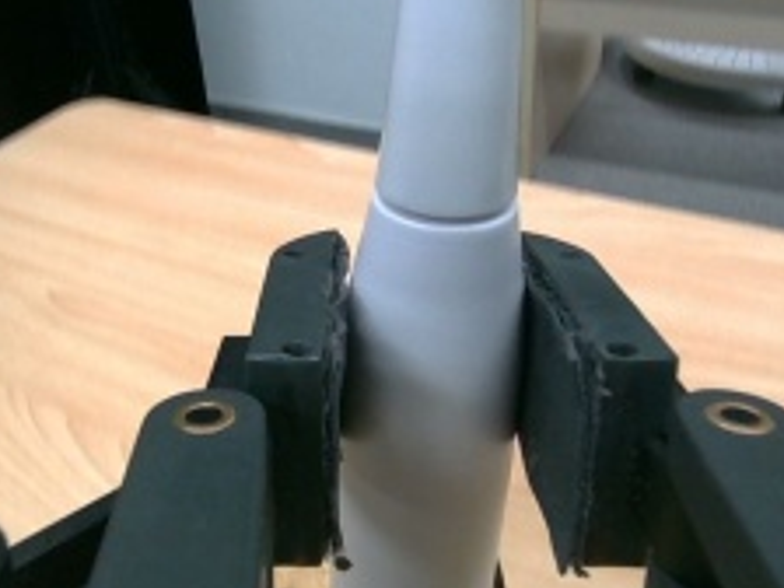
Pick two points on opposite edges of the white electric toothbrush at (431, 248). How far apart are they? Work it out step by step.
Actual size ≈ 1.9 cm
Edge pixels: (357, 244), (521, 253)
Apparent size = sqrt((521 - 357)^2 + (253 - 244)^2) = 164 px
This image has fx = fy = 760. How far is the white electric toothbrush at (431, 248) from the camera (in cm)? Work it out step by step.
Depth = focal length * actual size / apparent size = 760 * 1.9 / 164 = 8.8 cm
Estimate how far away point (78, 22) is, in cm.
129.6
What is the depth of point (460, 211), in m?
0.085
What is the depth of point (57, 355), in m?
0.335
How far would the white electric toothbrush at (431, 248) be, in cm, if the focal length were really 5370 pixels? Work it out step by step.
Depth = focal length * actual size / apparent size = 5370 * 1.9 / 164 = 62.2 cm
